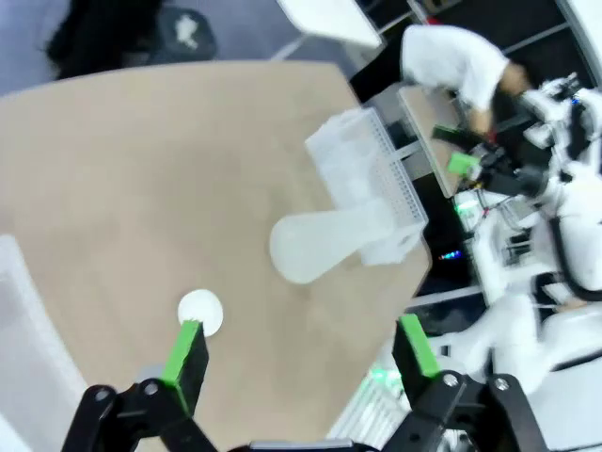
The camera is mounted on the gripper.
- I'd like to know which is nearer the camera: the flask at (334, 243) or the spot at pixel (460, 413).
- the spot at pixel (460, 413)
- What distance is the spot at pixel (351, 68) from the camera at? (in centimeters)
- 302.0 centimetres
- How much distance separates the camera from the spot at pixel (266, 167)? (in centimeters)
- 52.5 centimetres
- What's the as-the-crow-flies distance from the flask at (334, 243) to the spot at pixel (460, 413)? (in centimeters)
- 34.5 centimetres
